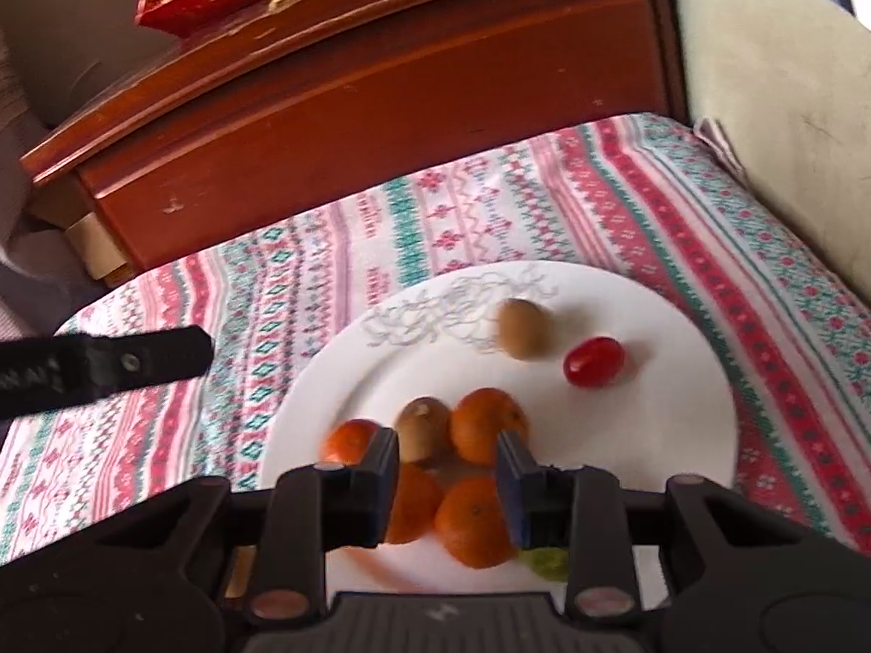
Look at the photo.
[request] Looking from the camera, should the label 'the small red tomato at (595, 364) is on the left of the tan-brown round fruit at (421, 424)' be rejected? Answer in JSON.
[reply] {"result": "yes"}
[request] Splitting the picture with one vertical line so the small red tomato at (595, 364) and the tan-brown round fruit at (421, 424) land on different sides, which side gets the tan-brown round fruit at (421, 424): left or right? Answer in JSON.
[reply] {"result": "left"}
